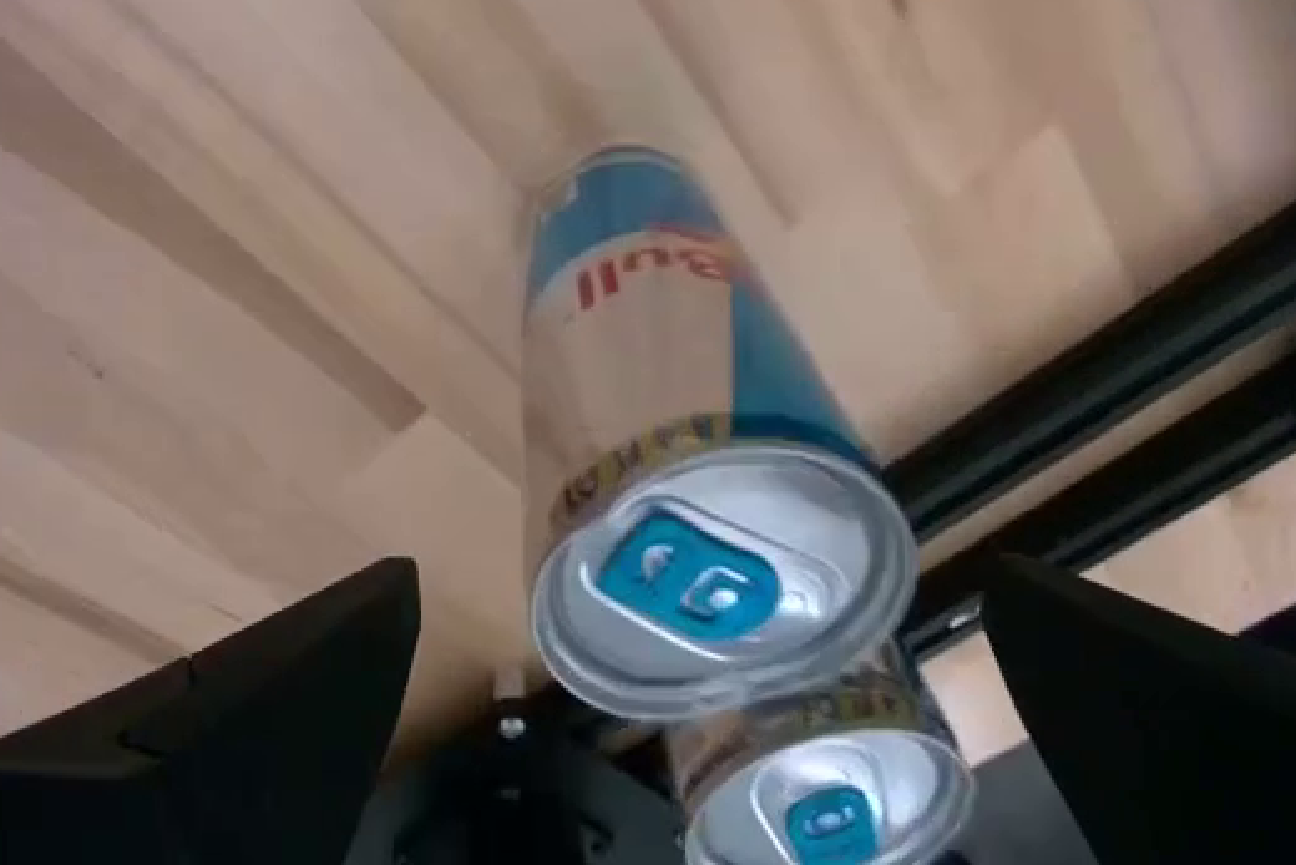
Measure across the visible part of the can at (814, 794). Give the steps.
Actual span ≈ 5.0 cm
Edges: (685, 844), (953, 742)
Apparent span = √((953 − 685)² + (844 − 742)²) = 287 px
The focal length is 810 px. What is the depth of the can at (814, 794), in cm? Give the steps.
Depth = focal length × actual span / apparent span = 810 × 5.0 / 287 = 14.1 cm
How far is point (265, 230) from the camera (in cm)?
20.5
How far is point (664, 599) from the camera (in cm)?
10.6
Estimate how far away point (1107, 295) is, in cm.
24.8
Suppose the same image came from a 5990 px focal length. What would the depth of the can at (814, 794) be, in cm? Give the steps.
Depth = focal length × actual span / apparent span = 5990 × 5.0 / 287 = 104.4 cm
